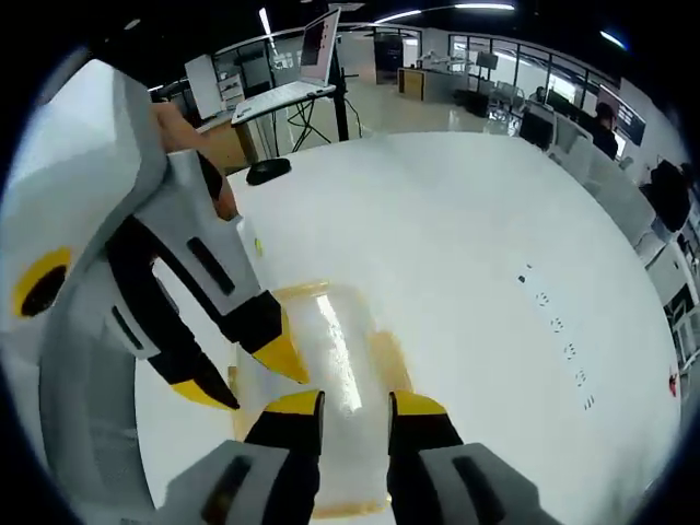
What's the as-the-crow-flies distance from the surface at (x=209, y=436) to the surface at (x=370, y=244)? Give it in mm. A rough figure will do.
314 mm
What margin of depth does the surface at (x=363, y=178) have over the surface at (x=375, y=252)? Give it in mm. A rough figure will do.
102 mm
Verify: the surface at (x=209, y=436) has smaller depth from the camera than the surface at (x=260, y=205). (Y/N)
Y
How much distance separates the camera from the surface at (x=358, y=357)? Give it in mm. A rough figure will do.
223 mm
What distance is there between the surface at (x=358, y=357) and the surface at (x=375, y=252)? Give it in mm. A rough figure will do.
137 mm
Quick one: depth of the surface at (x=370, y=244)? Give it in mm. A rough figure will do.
304 mm
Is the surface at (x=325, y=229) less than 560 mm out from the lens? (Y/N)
Y
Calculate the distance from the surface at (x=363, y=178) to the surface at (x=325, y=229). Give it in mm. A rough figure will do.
147 mm
